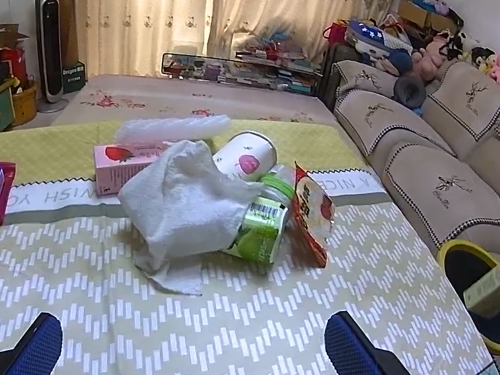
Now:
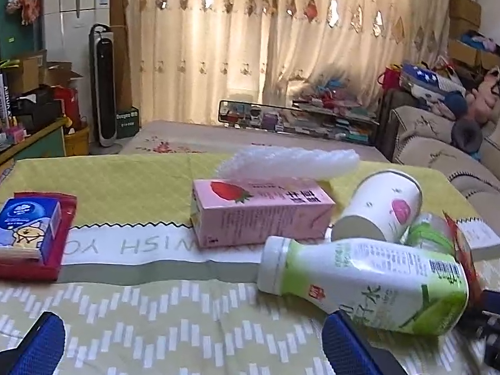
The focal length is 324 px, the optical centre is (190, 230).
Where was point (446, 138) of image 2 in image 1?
[387, 92]
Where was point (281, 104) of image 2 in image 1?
[225, 56]
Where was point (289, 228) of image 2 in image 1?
hidden
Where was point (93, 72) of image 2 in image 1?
[39, 32]
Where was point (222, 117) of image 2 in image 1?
[165, 69]
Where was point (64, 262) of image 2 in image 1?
[7, 211]
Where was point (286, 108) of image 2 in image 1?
[229, 60]
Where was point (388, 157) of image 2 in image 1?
[328, 107]
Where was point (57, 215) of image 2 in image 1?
[1, 179]
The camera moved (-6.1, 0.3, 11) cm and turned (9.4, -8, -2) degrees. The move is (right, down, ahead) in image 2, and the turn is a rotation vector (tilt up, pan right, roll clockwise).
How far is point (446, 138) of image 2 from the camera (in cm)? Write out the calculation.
Same point in image 1: (387, 92)
Lens distortion: too large to triangulate
Depth by eye ≈ 152.7 cm
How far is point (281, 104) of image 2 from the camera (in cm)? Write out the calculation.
Same point in image 1: (225, 56)
Lens distortion: too large to triangulate
Depth by eye ≈ 247.5 cm
